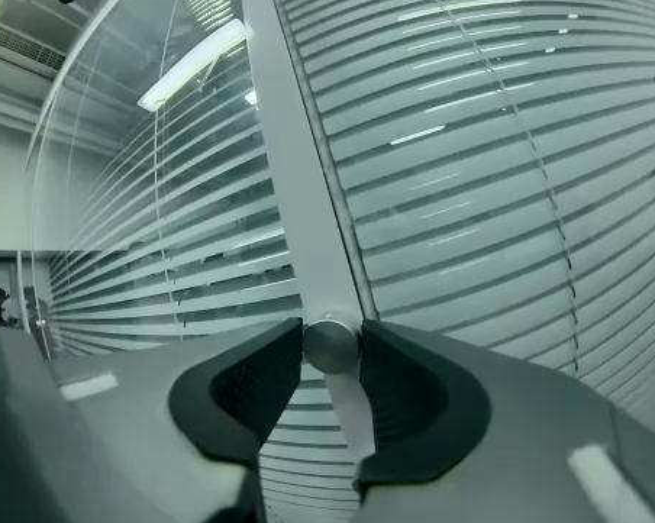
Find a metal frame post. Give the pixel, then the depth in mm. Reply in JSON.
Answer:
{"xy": [291, 174], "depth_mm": 137}

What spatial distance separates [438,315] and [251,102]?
0.237 meters

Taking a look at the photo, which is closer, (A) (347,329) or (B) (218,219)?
(A) (347,329)

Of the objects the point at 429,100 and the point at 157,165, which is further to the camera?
the point at 157,165

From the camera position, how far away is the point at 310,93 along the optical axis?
141 millimetres

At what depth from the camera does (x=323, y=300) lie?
0.142 m

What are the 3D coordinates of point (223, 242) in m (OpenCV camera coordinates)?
(-0.094, -0.015, 0.188)

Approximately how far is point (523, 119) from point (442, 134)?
0.068 metres

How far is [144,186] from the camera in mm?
216

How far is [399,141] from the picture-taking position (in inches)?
5.12

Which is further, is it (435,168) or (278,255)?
(278,255)

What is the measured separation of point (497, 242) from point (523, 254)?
0.021m

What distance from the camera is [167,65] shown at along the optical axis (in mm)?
191

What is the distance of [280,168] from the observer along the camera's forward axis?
0.138m

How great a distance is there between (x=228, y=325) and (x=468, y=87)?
0.281 m

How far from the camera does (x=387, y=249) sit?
141 mm

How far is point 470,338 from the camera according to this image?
140 millimetres

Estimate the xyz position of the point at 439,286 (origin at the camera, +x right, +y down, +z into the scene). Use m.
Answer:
(0.072, 0.018, 0.134)
